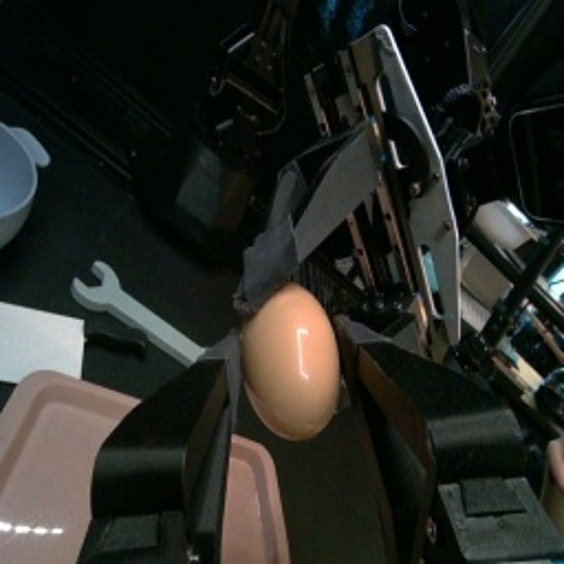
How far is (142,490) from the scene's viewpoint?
69mm

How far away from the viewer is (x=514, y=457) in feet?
0.236

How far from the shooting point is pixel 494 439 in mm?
72

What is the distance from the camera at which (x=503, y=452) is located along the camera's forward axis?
72mm

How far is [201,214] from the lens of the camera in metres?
0.398

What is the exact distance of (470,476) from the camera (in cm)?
7.1

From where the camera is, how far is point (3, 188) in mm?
282

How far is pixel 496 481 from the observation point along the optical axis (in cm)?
7.1
